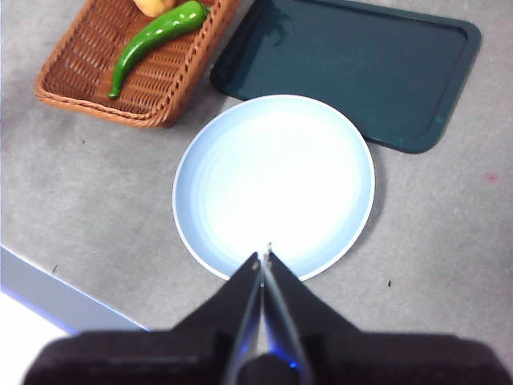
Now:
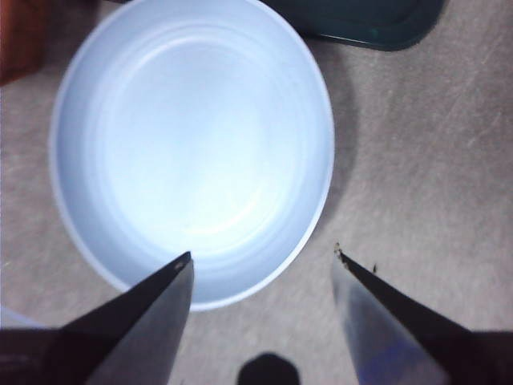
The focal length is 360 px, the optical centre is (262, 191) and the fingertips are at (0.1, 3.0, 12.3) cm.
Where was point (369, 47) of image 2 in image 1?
[396, 149]
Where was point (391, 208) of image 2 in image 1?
[403, 244]
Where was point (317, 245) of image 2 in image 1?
[351, 263]
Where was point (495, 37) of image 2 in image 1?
[470, 156]
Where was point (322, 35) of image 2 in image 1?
[369, 137]
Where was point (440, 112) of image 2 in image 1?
[437, 191]
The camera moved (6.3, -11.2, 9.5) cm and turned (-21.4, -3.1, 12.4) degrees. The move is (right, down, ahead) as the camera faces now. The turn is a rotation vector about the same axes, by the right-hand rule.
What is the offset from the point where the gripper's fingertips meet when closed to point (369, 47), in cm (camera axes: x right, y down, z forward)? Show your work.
Match in image 1: (396, 149)
Lens distortion: small
With the camera's turn undone = (396, 149) rotated by (21.4, 3.1, -12.4) degrees = (410, -40)
Shift in y = -40 - 47 = -87 px
Pixels from centre = -40 - 191 = -231 px
Depth = (focal length * move down - pixels from centre * move ahead) / shift = (360 * (-11.2) - (-231) * 9.5) / (-87) = (-4032 - (-2194.5)) / (-87) = -1837.5 / (-87) = 21.1 cm
Right of the camera = (x - centre x) * depth / focal length = (369 - 262) * 21.1 / 360 = 6.3 cm
Down from the camera = (y - centre y) * depth / focal length = (47 - 191) * 21.1 / 360 = -8.4 cm
Offset = (right, down, depth) - fingertips = (6.3, -8.4, 21.1) - (0.1, 3.0, 12.3) = (6.2, -11.4, 8.8) cm
If I closed now, would that point be between the fingertips? no
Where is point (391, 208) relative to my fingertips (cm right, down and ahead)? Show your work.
Match in image 1: (403, 244)
Lens distortion: small
With the camera's turn undone = (403, 244) rotated by (21.4, 3.1, -12.4) degrees = (424, 72)
Shift in y = 72 - 208 = -136 px
Pixels from centre = 72 - 191 = -119 px
Depth = (focal length * move down - pixels from centre * move ahead) / shift = (360 * (-11.2) - (-119) * 9.5) / (-136) = (-4032 - (-1130.5)) / (-136) = -2901.5 / (-136) = 21.3 cm
Right of the camera = (x - centre x) * depth / focal length = (391 - 262) * 21.3 / 360 = 7.6 cm
Down from the camera = (y - centre y) * depth / focal length = (208 - 191) * 21.3 / 360 = 1.0 cm
Offset = (right, down, depth) - fingertips = (7.6, 1.0, 21.3) - (0.1, 3.0, 12.3) = (7.5, -2.0, 9.0) cm
If I closed now, would that point be between the fingertips? no
